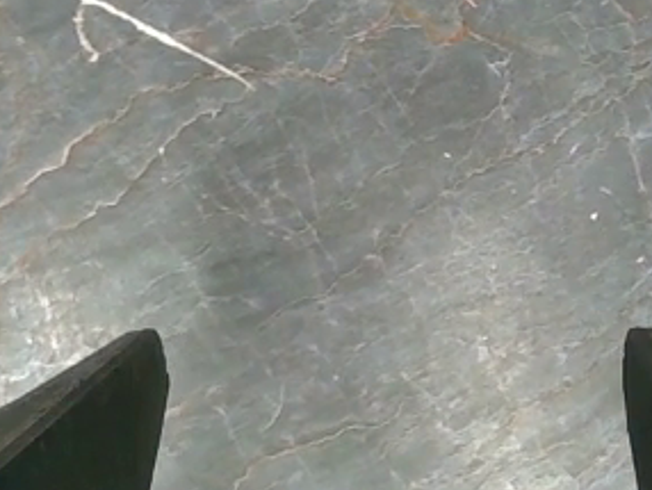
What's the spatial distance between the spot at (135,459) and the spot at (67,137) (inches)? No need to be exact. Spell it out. Eight inches.
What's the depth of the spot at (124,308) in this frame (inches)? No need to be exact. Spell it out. Thirteen inches.
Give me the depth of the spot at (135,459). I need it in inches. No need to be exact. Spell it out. Five inches.
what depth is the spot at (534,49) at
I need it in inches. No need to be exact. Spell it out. Thirteen inches.
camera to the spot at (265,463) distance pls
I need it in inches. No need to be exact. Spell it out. Thirteen inches.
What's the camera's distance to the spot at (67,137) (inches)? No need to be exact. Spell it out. Twelve inches.
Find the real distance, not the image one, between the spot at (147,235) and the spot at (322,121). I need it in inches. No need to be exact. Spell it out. Three inches.
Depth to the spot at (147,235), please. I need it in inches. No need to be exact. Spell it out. Thirteen inches.
